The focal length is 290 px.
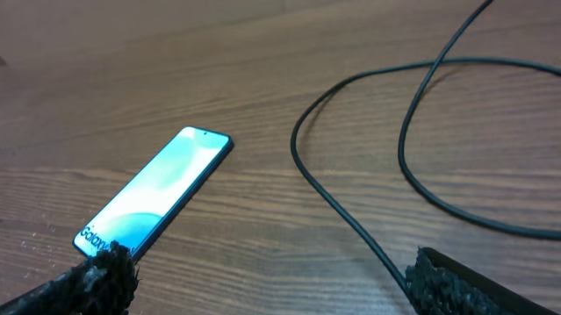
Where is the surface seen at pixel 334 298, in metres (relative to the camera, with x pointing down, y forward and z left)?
(0.086, 0.174, -0.033)

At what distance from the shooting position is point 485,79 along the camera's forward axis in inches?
10.71

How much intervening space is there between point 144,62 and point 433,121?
1.636ft

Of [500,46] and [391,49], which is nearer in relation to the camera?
[500,46]

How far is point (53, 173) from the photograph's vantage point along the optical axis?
13.64 inches

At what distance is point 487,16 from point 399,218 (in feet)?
1.02

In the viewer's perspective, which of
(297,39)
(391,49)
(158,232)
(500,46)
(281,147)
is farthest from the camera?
(297,39)

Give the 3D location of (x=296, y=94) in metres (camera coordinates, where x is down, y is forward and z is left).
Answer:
(-0.074, 0.332, -0.018)

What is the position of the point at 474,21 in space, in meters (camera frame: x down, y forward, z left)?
(-0.165, 0.344, -0.235)

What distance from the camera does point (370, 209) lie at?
0.21 meters

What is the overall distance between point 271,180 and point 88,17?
0.66 m

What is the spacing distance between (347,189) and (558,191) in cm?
13.6

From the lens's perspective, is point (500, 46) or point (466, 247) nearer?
point (466, 247)

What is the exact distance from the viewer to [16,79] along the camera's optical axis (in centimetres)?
67.0

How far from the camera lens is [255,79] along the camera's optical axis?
38.0cm

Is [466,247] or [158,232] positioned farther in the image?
[158,232]

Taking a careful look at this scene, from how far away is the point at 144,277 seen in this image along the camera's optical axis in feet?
0.71

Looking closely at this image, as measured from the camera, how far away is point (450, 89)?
0.899ft

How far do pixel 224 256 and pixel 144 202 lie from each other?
0.10 metres

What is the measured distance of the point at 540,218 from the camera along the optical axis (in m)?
0.18

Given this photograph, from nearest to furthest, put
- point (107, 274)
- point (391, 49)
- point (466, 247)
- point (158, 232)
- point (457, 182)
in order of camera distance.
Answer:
1. point (107, 274)
2. point (466, 247)
3. point (457, 182)
4. point (158, 232)
5. point (391, 49)

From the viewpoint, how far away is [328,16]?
0.46 m
